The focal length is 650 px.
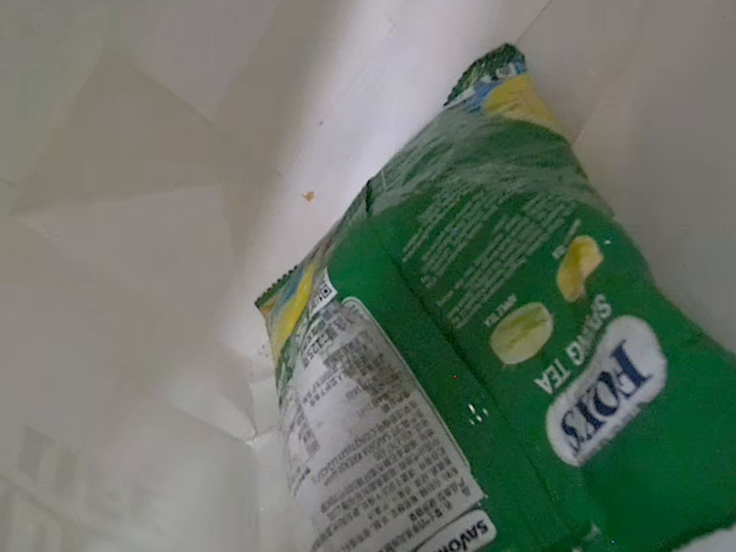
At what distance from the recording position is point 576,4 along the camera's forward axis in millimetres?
235

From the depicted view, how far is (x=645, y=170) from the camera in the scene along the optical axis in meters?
0.20

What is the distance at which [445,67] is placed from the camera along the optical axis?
0.855ft

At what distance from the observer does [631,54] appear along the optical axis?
0.21 m

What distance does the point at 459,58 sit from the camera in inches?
10.15

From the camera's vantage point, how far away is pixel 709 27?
201 millimetres
